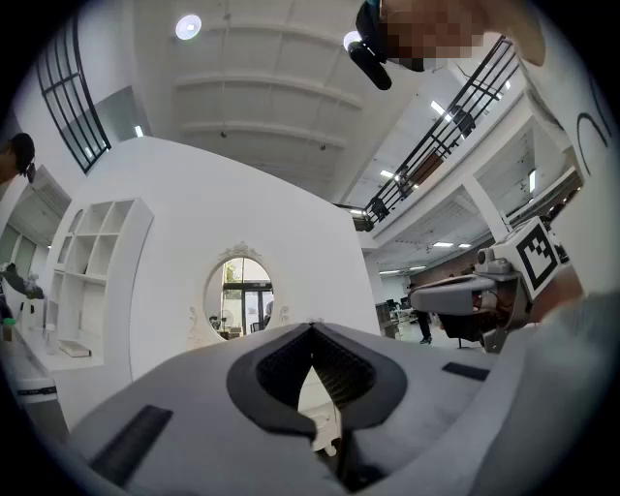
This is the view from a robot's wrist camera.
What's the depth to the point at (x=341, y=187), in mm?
Roughly 5053 mm.

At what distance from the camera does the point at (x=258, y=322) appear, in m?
0.873 m or so.

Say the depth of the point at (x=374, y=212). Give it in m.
3.789 m, roughly.

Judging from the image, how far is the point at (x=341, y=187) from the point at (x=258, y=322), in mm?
My estimate is 5195 mm.

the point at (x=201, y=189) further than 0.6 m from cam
Yes.

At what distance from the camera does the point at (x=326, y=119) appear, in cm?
Maybe 349.0 cm.

